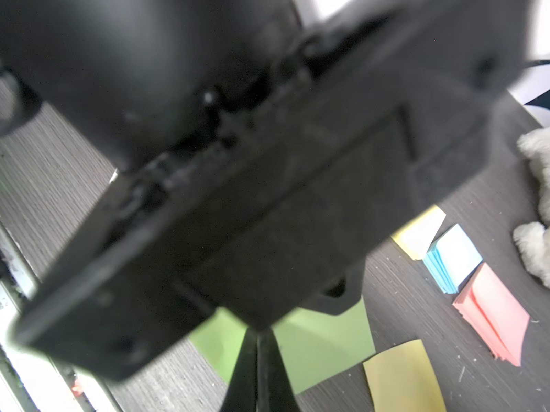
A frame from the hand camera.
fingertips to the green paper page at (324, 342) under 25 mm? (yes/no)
No.
